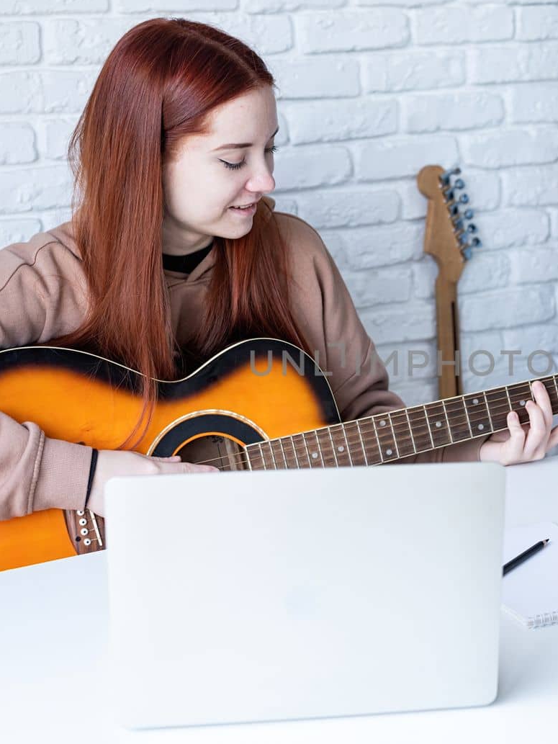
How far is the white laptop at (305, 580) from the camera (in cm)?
83.1
